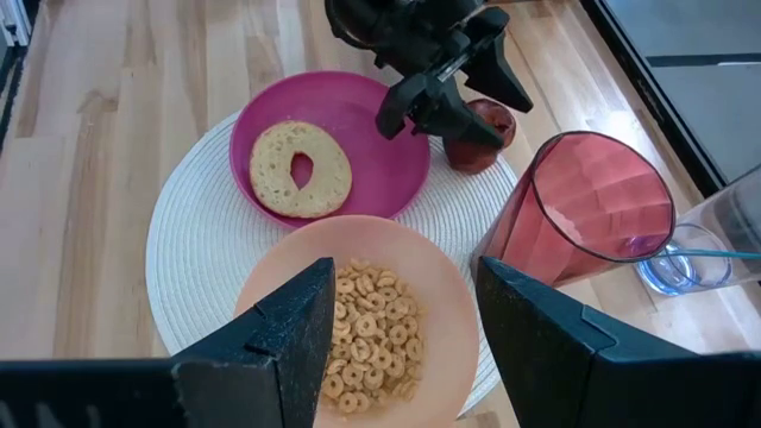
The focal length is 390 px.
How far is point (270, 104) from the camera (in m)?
0.401
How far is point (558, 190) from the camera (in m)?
0.298
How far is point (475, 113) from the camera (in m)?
0.338
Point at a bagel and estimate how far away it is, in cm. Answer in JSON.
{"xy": [299, 169], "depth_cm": 38.2}
